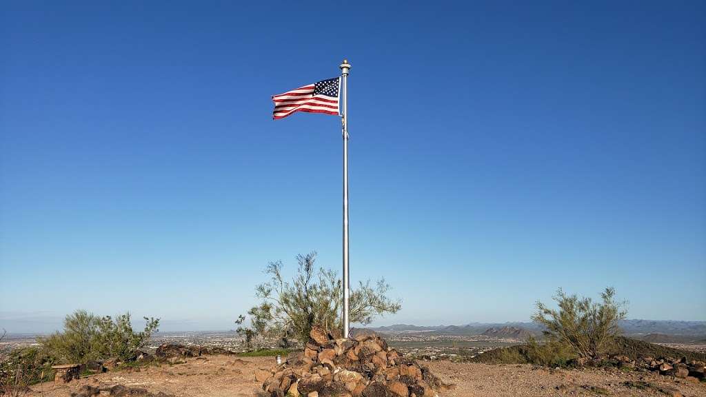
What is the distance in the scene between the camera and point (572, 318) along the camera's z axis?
25.8 metres

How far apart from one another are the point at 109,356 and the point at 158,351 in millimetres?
2646

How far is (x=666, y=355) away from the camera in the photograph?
2850 cm

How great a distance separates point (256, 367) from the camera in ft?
69.4

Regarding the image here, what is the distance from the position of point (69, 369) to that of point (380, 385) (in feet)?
44.0

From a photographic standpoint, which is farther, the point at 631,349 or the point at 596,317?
the point at 631,349

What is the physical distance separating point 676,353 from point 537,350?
10.7m

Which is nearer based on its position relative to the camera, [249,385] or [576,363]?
[249,385]

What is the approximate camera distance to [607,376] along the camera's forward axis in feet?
60.8

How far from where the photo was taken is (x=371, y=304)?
27734mm

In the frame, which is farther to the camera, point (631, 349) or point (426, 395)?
point (631, 349)

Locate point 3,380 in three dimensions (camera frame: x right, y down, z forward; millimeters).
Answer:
(-11225, 5840, 15195)

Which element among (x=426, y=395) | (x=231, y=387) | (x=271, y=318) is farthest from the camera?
(x=271, y=318)

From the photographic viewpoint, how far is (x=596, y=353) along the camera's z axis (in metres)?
25.0

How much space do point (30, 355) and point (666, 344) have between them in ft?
262

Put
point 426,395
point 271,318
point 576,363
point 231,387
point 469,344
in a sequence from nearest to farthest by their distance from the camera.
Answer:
point 426,395 → point 231,387 → point 576,363 → point 271,318 → point 469,344

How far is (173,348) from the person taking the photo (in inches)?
987

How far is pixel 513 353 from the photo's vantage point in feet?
88.6

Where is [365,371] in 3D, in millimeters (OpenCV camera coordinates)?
(375, 5387, 14688)

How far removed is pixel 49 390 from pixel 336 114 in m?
14.3

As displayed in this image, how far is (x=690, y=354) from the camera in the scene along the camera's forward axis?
1082 inches

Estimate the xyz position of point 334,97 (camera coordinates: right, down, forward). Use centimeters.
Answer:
(-70, -388, 1817)

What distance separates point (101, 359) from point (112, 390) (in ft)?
34.8
